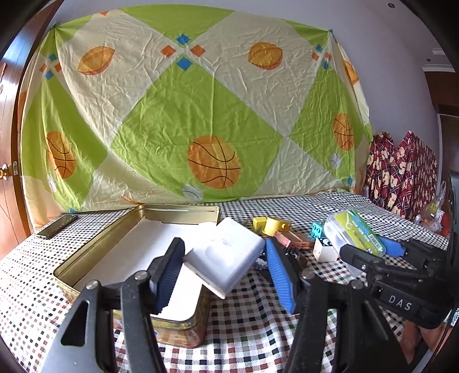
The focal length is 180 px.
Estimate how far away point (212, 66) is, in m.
0.413
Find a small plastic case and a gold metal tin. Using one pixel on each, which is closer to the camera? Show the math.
Small plastic case: pixel (226, 255), depth ≈ 10.6 cm
Gold metal tin: pixel (86, 259), depth ≈ 19.5 cm
Compare the depths: 10.6 < 19.5
Closer: small plastic case
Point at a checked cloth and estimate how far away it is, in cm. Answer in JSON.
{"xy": [250, 324], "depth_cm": 15.0}
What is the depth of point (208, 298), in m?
0.168
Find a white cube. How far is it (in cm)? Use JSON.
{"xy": [325, 250], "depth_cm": 23.5}
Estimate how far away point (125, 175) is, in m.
0.462
